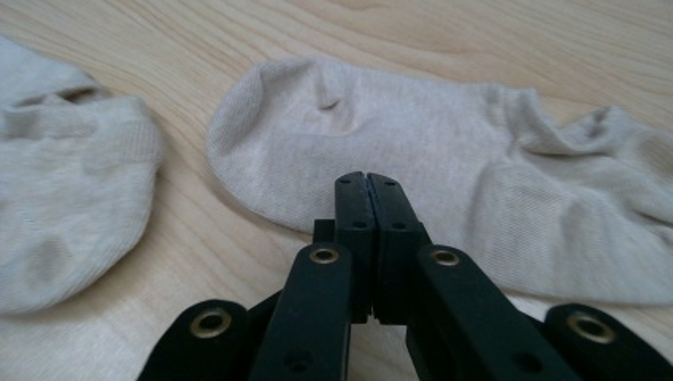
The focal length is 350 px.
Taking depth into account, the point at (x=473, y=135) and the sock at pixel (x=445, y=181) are 26 mm apart.
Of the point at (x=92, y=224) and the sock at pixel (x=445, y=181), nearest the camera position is the point at (x=92, y=224).
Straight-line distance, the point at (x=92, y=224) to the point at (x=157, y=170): 28 mm.
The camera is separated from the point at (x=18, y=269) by 95 mm.
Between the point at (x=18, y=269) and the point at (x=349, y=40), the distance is 146 mm.
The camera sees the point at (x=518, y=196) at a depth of 117 mm.
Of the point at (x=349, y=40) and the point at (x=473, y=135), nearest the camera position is the point at (x=473, y=135).
